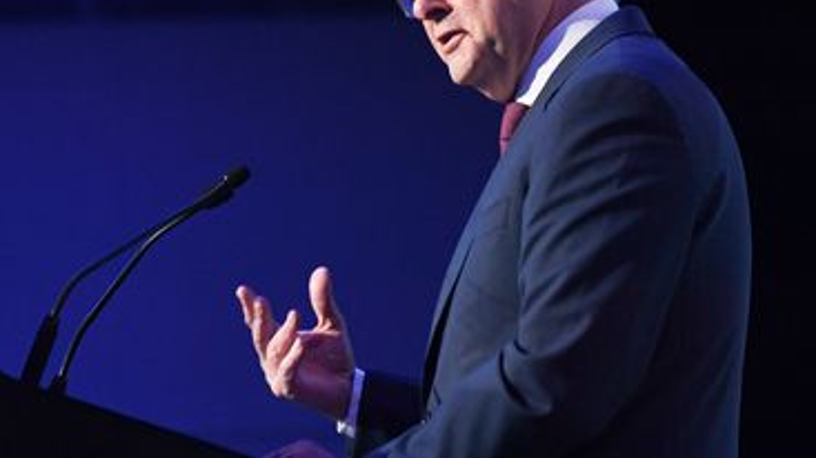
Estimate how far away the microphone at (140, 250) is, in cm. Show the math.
Opposite edges: (244, 165), (50, 387)
Physical span parallel to the image plane ≈ 29.5 cm
Span in pixels = √((244 - 50)² + (387 - 165)²) = 295 px
Focal length ≈ 5950 px
Depth = focal length · physical span / span in pixels = 5950 · 29.5 / 295 = 595.0 cm
